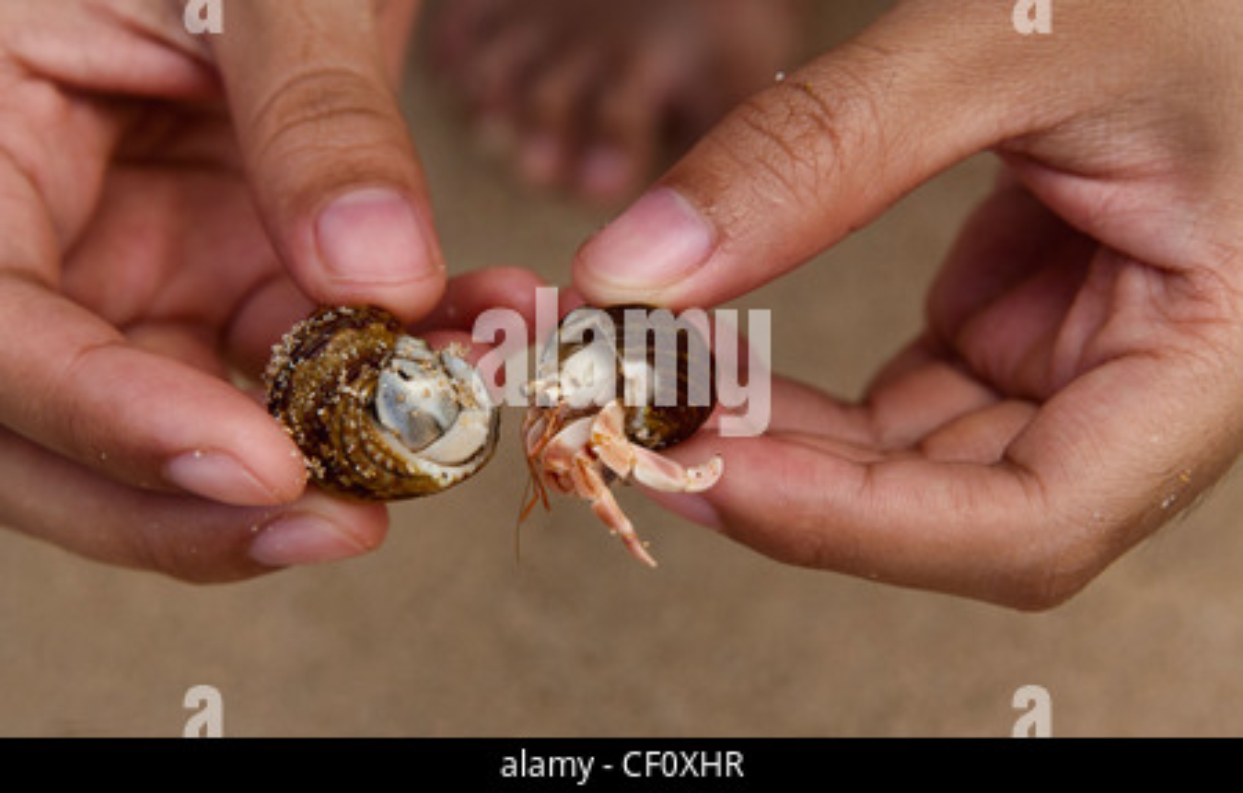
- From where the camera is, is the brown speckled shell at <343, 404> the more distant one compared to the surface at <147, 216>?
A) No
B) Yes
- A
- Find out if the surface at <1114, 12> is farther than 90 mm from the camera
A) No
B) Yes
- B
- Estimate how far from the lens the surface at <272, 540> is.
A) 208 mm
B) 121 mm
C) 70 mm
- A
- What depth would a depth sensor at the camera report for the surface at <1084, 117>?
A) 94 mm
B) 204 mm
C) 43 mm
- B
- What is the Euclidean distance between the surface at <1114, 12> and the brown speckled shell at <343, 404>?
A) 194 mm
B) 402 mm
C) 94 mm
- C
